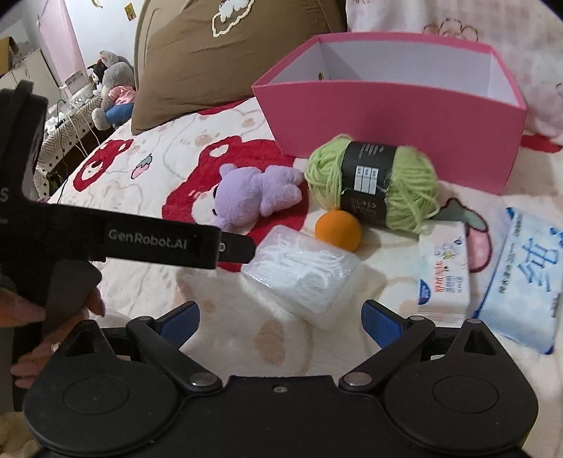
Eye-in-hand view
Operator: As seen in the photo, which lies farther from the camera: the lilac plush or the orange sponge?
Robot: The lilac plush, by depth.
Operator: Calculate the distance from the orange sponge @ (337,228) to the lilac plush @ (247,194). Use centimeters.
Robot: Around 10.7 cm.
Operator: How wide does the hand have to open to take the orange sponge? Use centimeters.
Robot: I'd estimate 4.1 cm.
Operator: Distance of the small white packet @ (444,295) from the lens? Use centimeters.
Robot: About 16.2 cm.
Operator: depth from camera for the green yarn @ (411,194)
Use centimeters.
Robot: The depth is 19.1 cm.
